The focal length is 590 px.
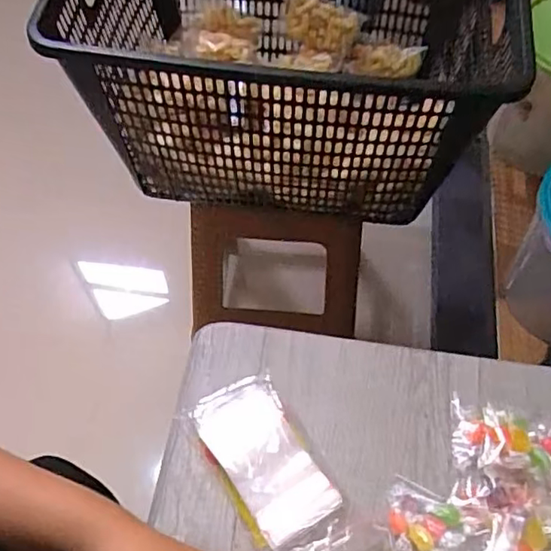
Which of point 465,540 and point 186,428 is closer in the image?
point 465,540

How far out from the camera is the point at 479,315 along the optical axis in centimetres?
157.7

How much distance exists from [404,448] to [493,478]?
0.072 meters

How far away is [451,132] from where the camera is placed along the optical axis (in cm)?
75.1

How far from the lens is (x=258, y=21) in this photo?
1072 millimetres

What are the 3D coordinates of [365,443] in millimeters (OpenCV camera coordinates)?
(74, 139, 476)

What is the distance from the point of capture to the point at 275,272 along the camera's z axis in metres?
1.619

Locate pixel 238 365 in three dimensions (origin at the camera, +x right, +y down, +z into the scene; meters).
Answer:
(-0.031, 0.079, 0.508)

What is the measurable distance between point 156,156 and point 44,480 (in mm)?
596

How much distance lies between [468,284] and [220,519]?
1.259 m

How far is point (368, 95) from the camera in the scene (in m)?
0.673

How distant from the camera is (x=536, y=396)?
48.3cm

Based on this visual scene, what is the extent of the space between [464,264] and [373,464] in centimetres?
116.2

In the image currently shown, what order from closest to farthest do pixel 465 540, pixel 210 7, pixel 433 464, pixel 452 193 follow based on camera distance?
pixel 465 540
pixel 433 464
pixel 210 7
pixel 452 193

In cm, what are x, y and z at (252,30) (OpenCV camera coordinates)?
(-4.0, -42.0, 108.2)

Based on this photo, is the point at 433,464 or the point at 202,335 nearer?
the point at 433,464

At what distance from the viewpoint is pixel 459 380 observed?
1.621 ft

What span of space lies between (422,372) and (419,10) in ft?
2.399

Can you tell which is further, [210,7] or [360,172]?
[210,7]

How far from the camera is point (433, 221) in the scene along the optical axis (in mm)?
1541

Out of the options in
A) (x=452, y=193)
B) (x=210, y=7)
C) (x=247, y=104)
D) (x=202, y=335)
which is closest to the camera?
(x=202, y=335)

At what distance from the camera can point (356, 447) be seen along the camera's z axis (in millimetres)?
476

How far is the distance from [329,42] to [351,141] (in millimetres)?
356
